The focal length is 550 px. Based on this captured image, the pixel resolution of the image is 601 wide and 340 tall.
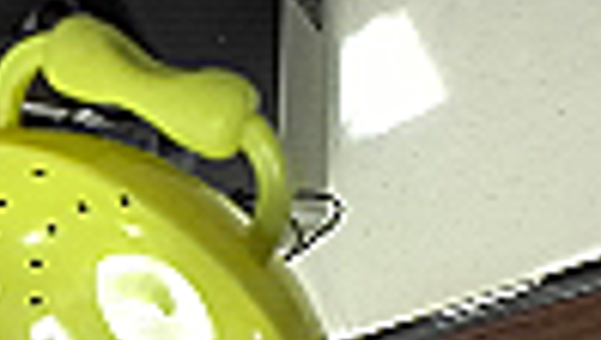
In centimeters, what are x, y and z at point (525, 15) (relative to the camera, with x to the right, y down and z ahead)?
(28.0, -19.6, 75.0)

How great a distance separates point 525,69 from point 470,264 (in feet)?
0.927

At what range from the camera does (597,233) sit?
0.808 metres

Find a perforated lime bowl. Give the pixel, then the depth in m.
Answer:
(81, 312), 0.149 m

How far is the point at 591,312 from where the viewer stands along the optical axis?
83.3cm

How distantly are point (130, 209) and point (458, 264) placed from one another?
76.4cm

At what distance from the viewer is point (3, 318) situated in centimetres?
14.5

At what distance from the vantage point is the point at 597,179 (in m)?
0.791

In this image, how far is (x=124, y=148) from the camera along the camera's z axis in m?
0.143

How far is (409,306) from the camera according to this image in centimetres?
87.5

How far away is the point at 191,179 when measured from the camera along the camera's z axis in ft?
0.485

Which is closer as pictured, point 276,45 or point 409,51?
point 276,45

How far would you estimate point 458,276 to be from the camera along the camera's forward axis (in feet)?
2.788

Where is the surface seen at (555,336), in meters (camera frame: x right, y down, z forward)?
(0.366, 0.245, 0.851)

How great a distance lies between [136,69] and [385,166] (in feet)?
2.327

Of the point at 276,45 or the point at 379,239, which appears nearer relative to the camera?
the point at 276,45

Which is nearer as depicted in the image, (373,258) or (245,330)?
(245,330)

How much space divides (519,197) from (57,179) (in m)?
0.765
